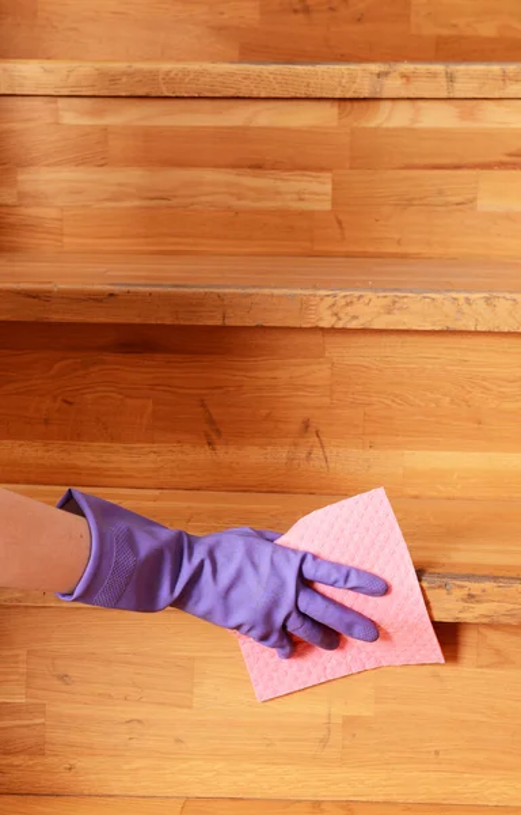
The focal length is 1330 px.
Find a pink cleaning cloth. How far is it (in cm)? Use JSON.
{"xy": [391, 611], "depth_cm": 115.0}
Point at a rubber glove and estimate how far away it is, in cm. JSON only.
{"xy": [219, 579], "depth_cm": 115.7}
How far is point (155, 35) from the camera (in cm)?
172.1
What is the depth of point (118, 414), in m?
1.329
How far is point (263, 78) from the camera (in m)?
1.411
